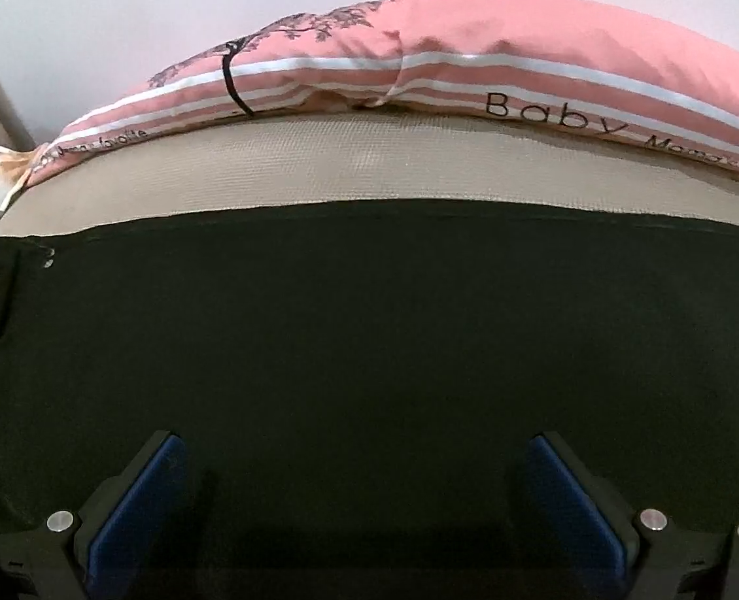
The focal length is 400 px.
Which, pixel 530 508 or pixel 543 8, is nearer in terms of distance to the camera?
pixel 530 508

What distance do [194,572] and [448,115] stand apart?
29.5 cm

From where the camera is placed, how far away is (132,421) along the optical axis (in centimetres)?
14.9

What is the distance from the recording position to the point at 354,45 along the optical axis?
0.730ft

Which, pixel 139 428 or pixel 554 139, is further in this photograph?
pixel 554 139

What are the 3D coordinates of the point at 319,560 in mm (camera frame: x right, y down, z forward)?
(-16, 86, 113)

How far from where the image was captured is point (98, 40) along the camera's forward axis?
43.2cm

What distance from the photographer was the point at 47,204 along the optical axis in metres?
0.327

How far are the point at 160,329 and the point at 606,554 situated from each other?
196 mm

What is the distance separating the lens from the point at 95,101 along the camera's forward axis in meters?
0.539

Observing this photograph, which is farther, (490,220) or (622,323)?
(490,220)

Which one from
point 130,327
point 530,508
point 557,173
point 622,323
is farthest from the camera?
point 557,173

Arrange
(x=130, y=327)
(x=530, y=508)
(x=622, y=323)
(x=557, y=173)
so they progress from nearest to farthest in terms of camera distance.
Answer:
(x=530, y=508)
(x=622, y=323)
(x=130, y=327)
(x=557, y=173)

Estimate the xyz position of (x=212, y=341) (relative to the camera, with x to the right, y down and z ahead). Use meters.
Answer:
(-0.071, 0.018, 0.171)

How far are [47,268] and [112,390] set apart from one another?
159 millimetres

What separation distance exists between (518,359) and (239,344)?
116 mm

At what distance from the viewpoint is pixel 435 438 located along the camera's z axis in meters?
0.133

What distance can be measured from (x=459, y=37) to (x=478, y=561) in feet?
0.850

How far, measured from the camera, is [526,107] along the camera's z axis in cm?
22.1

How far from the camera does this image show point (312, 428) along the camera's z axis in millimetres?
141

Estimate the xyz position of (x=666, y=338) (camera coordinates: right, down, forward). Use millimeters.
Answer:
(127, 15, 137)

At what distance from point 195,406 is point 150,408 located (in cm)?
2.3

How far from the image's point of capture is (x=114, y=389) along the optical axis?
0.159 m
